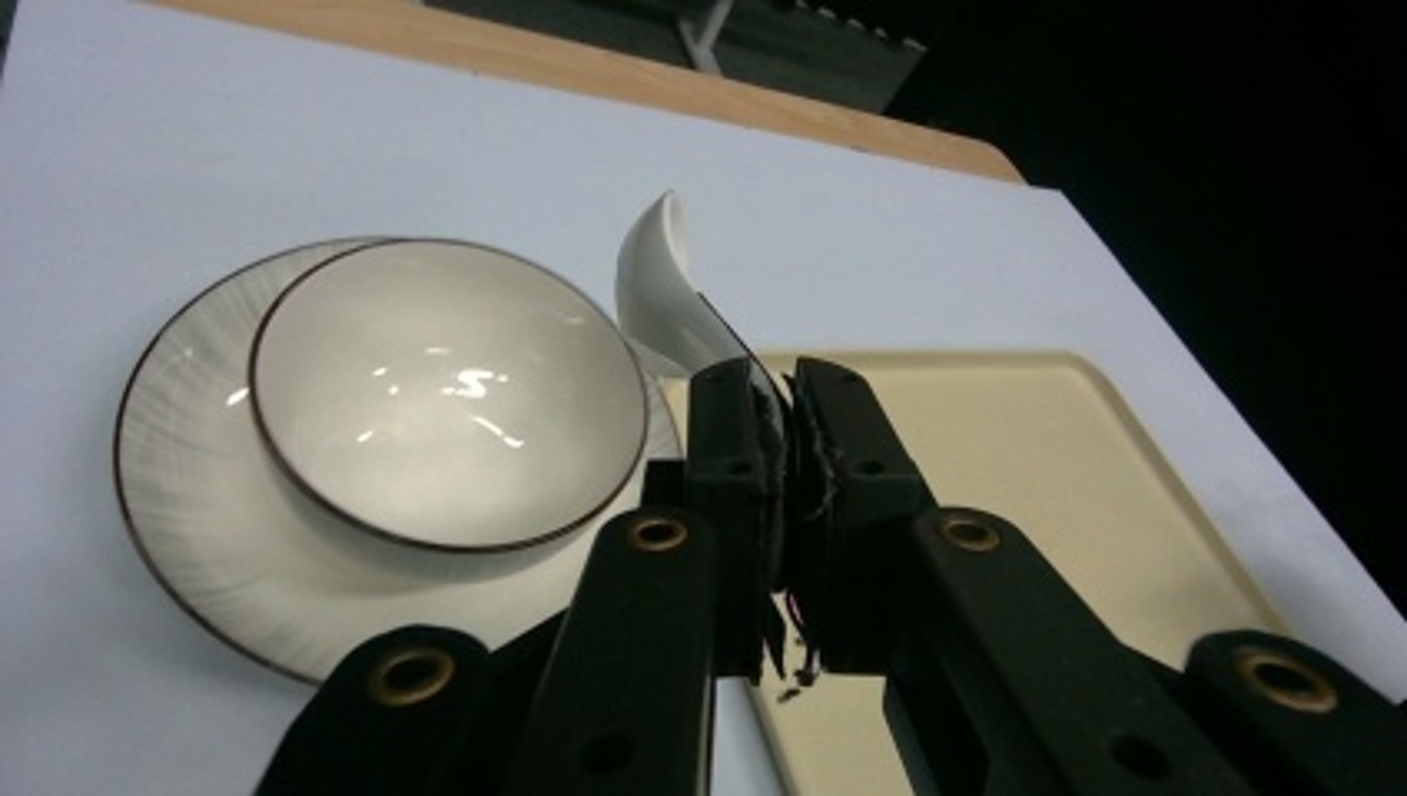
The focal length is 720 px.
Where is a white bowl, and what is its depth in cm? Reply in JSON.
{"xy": [449, 389], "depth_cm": 26.3}
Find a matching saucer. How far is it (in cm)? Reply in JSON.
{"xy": [180, 465], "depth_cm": 21.9}
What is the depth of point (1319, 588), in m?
0.509
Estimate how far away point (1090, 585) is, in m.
0.399
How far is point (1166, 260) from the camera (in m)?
1.078
